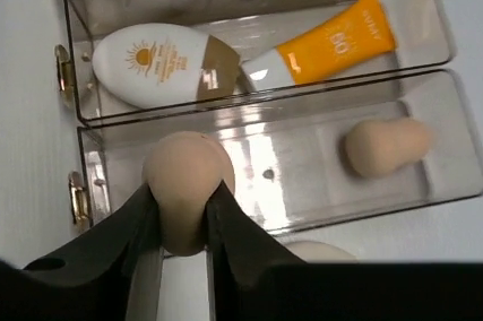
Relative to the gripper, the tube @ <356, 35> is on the right.
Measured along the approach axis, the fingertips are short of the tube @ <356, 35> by 0.166m.
